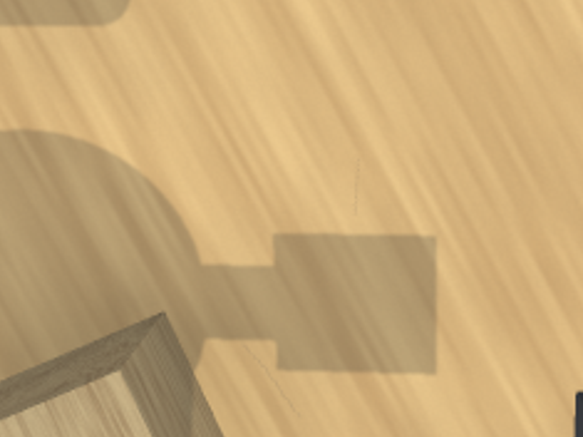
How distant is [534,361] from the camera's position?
27.7 cm

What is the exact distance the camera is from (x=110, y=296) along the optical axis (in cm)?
28.4

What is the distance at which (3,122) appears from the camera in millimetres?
279

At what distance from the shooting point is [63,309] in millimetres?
286

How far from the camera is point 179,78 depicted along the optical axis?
0.273m

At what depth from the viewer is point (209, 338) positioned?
0.931 ft

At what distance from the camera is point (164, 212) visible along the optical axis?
27.9 cm
